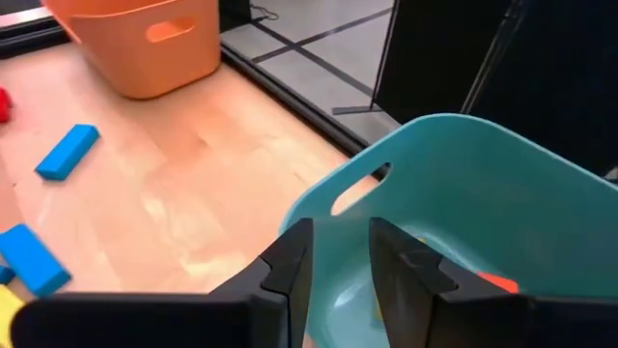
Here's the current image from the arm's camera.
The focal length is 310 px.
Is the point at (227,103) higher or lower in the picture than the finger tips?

The point at (227,103) is higher in the picture.

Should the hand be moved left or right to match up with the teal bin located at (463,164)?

Pretty sure it's right.

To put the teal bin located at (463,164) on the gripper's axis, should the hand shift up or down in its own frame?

Move the gripper down.

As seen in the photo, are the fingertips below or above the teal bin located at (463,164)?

The fingertips appear below the teal bin located at (463,164) in the photo.

